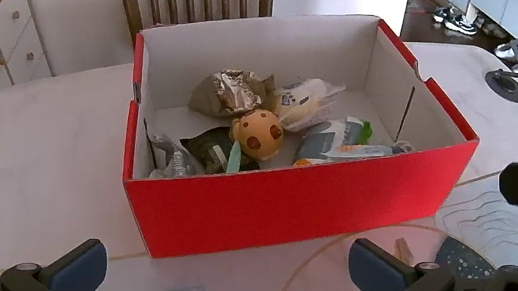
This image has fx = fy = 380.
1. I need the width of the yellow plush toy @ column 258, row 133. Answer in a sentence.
It measures about 41mm.
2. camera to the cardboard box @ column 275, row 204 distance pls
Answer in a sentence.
It's roughly 273mm from the lens.
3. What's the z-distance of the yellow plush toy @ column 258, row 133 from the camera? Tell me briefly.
334mm from the camera.
